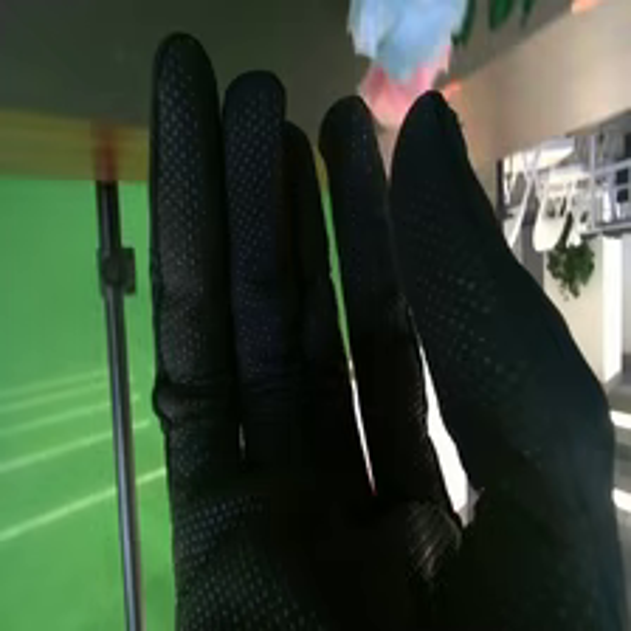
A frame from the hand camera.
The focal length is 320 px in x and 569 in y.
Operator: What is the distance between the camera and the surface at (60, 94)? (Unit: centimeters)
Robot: 19.4 cm
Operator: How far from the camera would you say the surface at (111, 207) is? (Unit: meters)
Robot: 0.349 m
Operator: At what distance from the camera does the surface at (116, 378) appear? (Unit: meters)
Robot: 0.357 m
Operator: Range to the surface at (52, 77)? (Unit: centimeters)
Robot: 18.1 cm
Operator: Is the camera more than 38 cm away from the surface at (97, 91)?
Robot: no
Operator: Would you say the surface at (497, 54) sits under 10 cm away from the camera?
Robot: no
